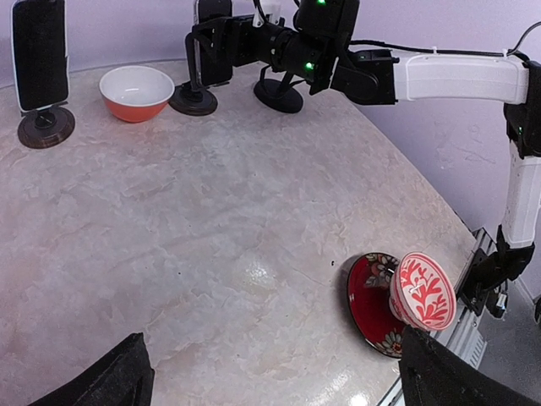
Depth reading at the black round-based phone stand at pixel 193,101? About 48.6 centimeters.
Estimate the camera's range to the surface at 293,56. About 32.4 centimeters.
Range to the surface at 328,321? About 33.9 centimeters.
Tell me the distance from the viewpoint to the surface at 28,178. About 29.2 centimeters.
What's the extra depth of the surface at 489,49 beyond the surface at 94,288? About 24.7 centimeters.
